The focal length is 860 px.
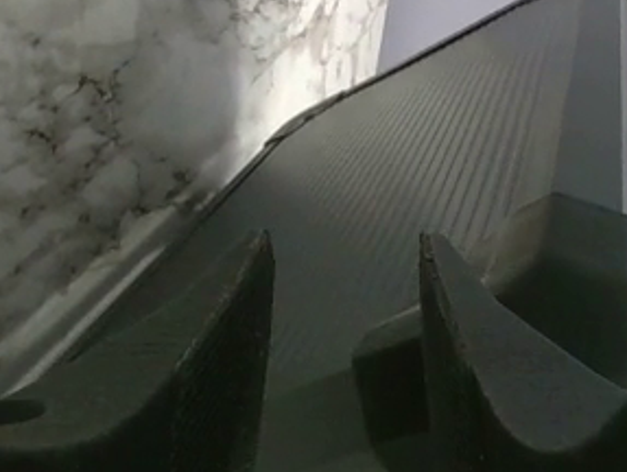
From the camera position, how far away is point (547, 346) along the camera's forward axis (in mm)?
93

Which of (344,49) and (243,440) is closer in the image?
(243,440)

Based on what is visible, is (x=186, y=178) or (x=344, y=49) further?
(x=344, y=49)

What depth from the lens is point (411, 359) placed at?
138 millimetres

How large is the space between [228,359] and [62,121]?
0.240 metres

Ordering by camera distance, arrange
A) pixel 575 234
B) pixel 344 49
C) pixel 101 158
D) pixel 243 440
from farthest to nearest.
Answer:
1. pixel 344 49
2. pixel 101 158
3. pixel 575 234
4. pixel 243 440

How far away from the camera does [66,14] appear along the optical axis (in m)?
0.314

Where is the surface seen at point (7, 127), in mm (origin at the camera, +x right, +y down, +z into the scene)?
(-104, -38, 300)

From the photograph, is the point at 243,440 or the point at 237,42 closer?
the point at 243,440

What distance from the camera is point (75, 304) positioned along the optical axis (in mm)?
375

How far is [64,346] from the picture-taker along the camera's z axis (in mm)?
374

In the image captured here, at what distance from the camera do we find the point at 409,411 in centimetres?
14.0

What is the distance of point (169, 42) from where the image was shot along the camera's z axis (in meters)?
0.399

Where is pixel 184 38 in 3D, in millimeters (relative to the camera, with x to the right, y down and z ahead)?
(-62, -96, 412)

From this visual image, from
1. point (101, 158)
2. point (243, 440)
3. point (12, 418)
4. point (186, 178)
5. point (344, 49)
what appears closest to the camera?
point (12, 418)

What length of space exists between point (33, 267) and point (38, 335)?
3.2 centimetres

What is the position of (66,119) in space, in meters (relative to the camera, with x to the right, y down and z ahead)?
(-0.094, -0.045, 0.332)

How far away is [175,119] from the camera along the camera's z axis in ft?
1.393

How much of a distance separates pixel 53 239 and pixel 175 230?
0.116 m

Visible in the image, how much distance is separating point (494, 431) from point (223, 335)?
0.047m

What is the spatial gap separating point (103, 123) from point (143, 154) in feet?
0.137

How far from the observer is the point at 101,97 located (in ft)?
1.157

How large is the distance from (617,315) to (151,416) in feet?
0.285
